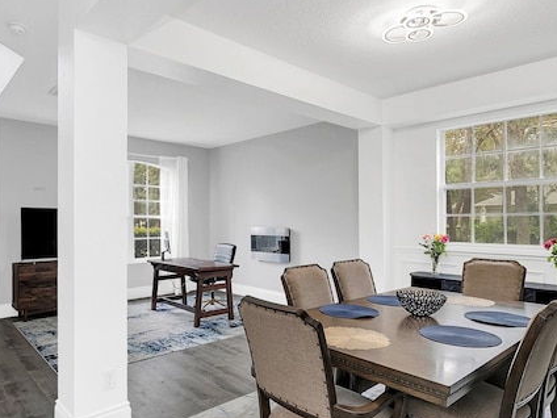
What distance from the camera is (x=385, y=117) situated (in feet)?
15.6

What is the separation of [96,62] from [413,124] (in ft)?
11.7

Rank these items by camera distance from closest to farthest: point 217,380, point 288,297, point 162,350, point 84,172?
point 84,172 < point 288,297 < point 217,380 < point 162,350

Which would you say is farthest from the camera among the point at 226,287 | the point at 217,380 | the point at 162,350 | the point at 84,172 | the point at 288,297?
the point at 226,287

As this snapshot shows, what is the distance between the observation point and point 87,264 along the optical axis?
225 cm

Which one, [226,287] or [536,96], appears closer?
[536,96]

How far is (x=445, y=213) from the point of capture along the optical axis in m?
4.64

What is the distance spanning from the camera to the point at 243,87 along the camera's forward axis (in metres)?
3.28

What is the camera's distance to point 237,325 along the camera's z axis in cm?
490

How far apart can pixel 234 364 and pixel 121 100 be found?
252 centimetres

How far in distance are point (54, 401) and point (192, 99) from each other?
10.6 feet

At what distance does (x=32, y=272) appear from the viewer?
15.9 ft

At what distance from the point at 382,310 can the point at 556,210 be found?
2450mm

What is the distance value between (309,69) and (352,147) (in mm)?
1828

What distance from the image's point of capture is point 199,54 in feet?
9.45

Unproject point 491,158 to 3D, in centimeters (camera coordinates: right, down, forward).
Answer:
(224, -54, 439)

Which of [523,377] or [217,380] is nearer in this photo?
[523,377]

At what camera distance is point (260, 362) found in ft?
5.69

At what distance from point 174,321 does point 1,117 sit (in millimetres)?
3557

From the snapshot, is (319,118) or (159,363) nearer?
(159,363)

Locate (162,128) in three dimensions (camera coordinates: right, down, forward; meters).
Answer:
(-1.77, -1.22, 5.81)

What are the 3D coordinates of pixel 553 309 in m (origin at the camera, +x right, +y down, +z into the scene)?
(1.08, 0.40, 1.66)

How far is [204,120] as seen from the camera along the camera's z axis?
5.39 metres
